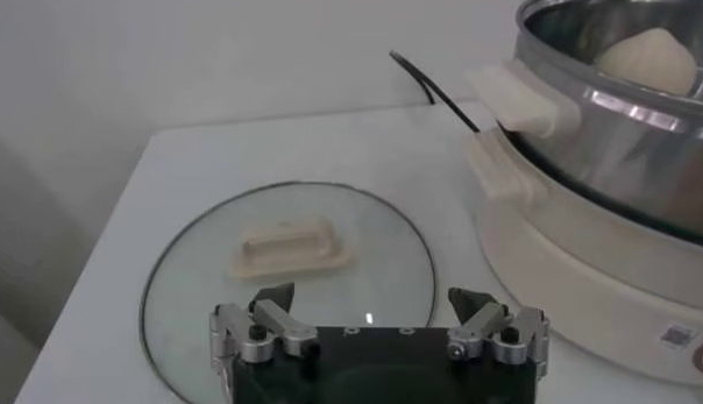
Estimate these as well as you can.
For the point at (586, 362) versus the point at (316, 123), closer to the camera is the point at (586, 362).
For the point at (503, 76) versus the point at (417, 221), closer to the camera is the point at (503, 76).
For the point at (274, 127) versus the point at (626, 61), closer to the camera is the point at (626, 61).
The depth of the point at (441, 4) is 53.7 cm.
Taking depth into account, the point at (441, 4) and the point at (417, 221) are 32.5 cm apart.
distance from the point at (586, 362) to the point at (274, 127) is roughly 47.6 cm
